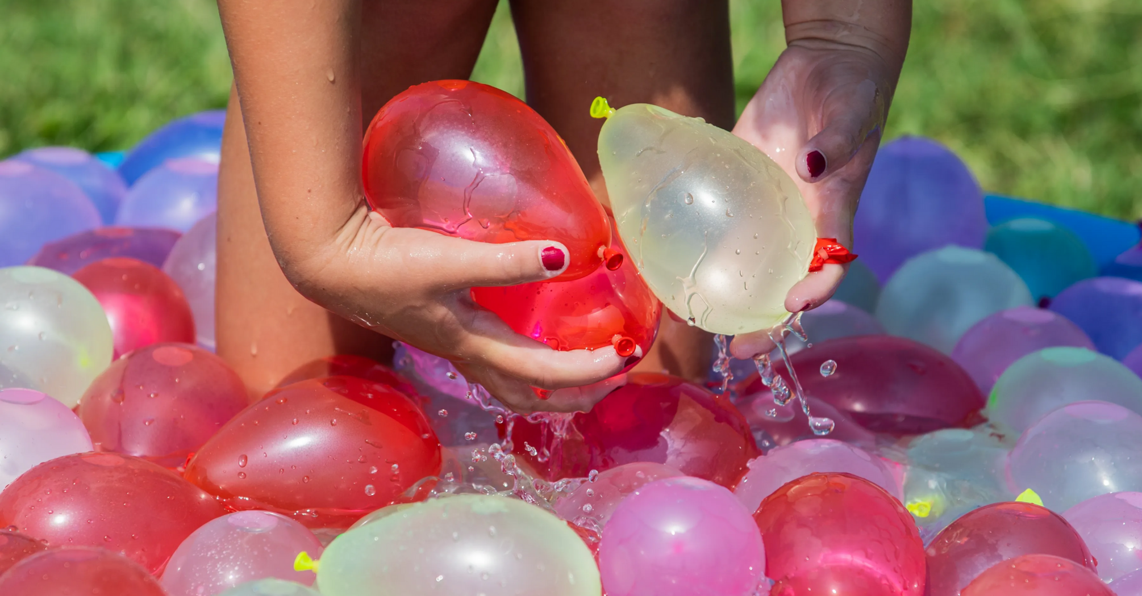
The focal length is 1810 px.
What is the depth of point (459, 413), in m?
0.73
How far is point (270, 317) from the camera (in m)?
0.74
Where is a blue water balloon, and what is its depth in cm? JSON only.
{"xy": [1042, 255], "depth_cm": 88.7}
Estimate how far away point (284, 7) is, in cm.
58.7
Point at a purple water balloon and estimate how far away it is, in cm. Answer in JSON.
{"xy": [811, 464], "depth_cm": 63.7}
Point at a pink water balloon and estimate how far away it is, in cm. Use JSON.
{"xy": [161, 402], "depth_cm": 67.3}
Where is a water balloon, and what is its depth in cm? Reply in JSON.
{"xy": [481, 172], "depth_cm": 61.5}
